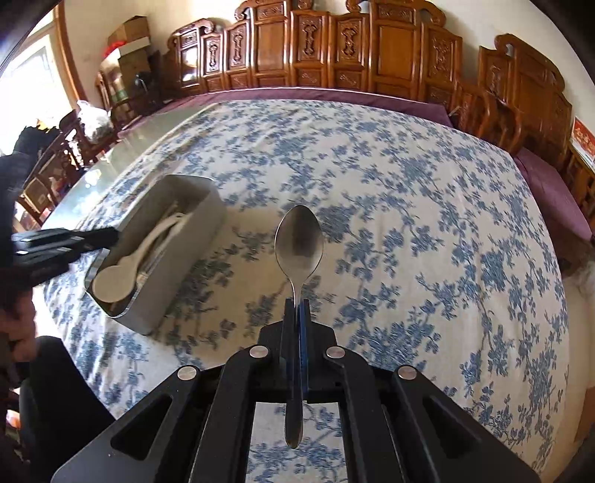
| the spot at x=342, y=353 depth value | 7.8 cm |
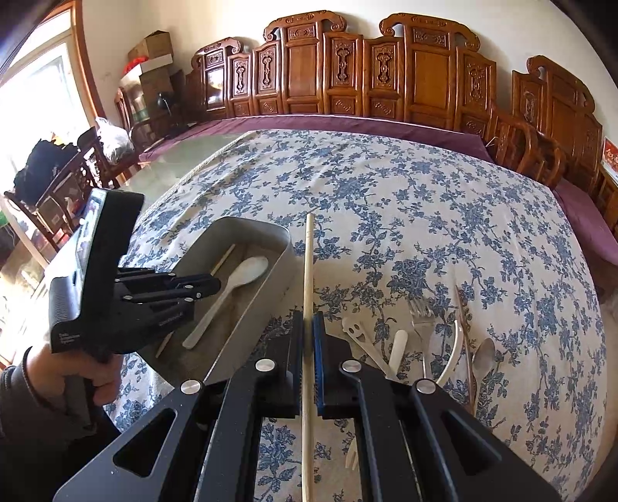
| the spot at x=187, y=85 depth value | 137.0 cm |
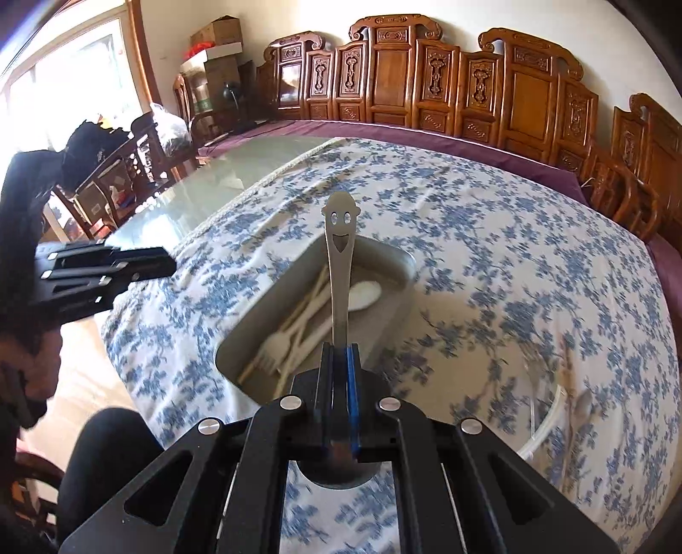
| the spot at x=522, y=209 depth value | 41.2 cm |
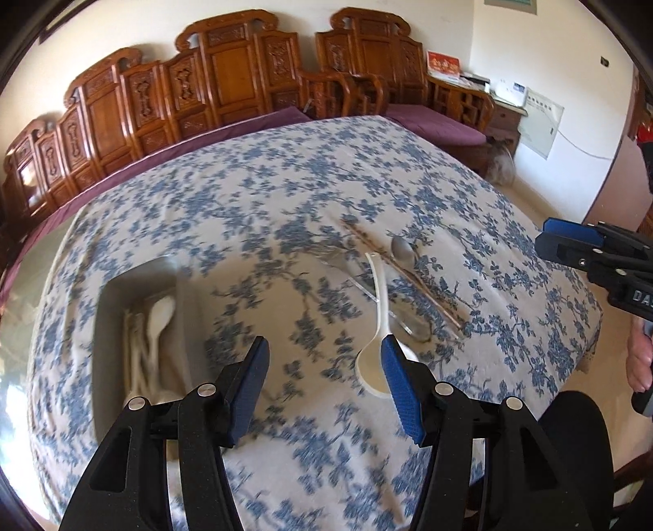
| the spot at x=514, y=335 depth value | 22.6 cm |
